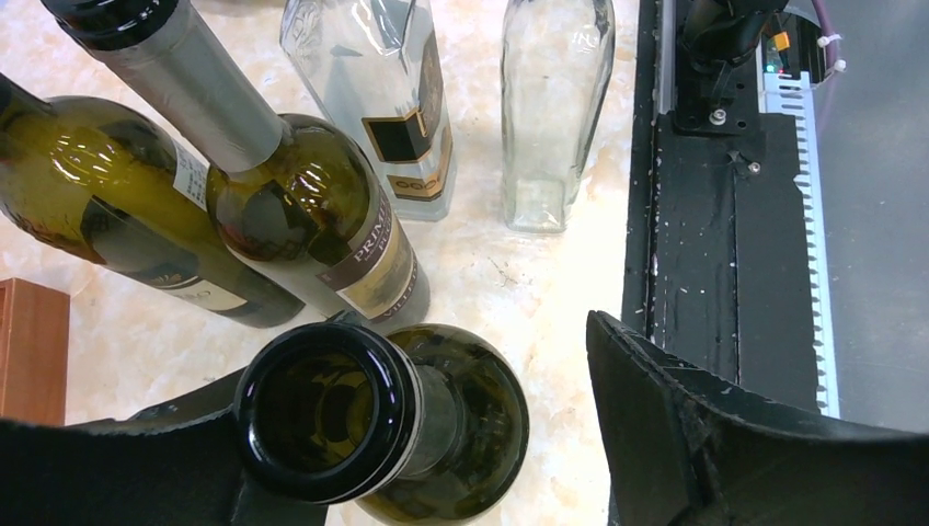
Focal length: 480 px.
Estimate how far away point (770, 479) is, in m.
0.058
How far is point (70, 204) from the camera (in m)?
0.196
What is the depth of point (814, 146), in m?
0.394
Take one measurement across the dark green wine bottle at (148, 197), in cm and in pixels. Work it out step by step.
Physical span ≈ 7.1 cm
Edges: (118, 272), (171, 141)
Span in pixels = √((171 - 118)² + (272 - 141)²) = 141 px
